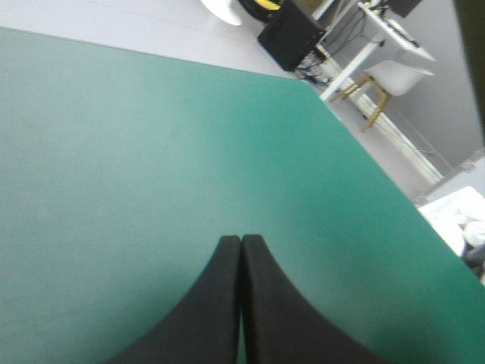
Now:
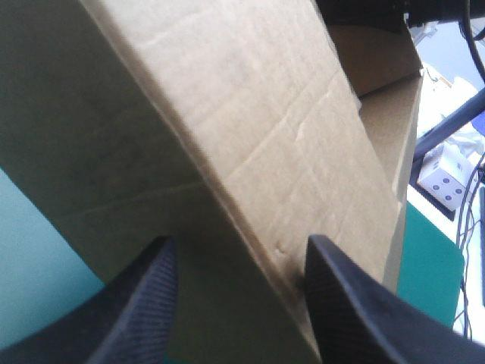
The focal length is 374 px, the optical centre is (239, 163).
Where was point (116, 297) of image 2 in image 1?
on the gripper
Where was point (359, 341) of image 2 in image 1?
on the gripper
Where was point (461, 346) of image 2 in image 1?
on the gripper
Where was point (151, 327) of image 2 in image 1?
on the gripper
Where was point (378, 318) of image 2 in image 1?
on the gripper
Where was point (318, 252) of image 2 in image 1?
on the gripper
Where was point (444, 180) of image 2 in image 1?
out of view
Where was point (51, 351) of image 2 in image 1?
on the gripper
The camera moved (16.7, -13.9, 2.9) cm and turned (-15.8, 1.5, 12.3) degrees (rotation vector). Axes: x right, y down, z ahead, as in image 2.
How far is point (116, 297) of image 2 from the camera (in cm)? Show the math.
In image 1: it moves with the camera, so can't triangulate
Depth by eye ~ 8.1 cm
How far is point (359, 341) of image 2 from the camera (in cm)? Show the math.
In image 1: it moves with the camera, so can't triangulate
Depth by eye ~ 7.3 cm
